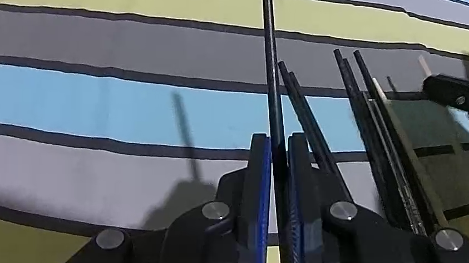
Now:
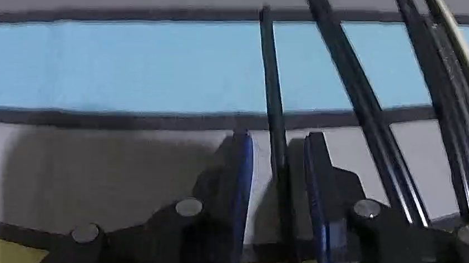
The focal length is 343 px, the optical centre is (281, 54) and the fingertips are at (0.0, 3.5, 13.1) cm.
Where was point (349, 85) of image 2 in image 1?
[309, 136]
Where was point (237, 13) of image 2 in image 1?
[235, 84]
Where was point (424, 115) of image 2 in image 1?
[359, 158]
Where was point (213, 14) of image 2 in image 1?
[218, 83]
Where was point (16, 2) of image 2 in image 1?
[64, 54]
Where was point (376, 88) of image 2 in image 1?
[327, 139]
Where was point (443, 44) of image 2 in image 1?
[375, 111]
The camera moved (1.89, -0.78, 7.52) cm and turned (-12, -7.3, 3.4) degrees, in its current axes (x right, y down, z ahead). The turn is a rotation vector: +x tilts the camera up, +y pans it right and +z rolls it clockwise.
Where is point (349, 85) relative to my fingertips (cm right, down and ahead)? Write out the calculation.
Same point in image 1: (309, 136)
Lens distortion: too large to triangulate
Estimated depth ≈ 14.4 cm
Right of the camera = (x − centre x) × depth ÷ focal length = (349 − 281) × 14.4 ÷ 343 = 2.9 cm
Down from the camera = (y − centre y) × depth ÷ focal length = (85 − 54) × 14.4 ÷ 343 = 1.3 cm
From the fingertips = (right, down, depth) − fingertips = (2.9, 1.3, 14.4) − (0.0, 3.5, 13.1) = (2.9, -2.2, 1.3) cm
Between the fingers? no
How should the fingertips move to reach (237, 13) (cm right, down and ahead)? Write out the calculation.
Same point in image 1: (235, 84)
Lens distortion: small
Corrected for the turn = (235, 84) rotated by (12, 7.3, -3.4) degrees = (279, 13)
Parallax in x = 279 − 237 = 42 px
Pixels from centre = 279 − 281 = -2 px
Depth = (focal length × move right − pixels from centre × move ahead) ÷ parallax = (343 × 1.89 − (-2) × 7.52) ÷ 42 = (648.27 − (-15.04)) ÷ 42 = 663.31 ÷ 42 = 15.8 cm
Right of the camera = (x − centre x) × depth ÷ focal length = (237 − 281) × 15.8 ÷ 343 = -2.0 cm
Down from the camera = (y − centre y) × depth ÷ focal length = (13 − 54) × 15.8 ÷ 343 = -1.9 cm
From the fingertips = (right, down, depth) − fingertips = (-2.0, -1.9, 15.8) − (0.0, 3.5, 13.1) = (-2.0, -5.4, 2.7) cm
Between the fingers? no
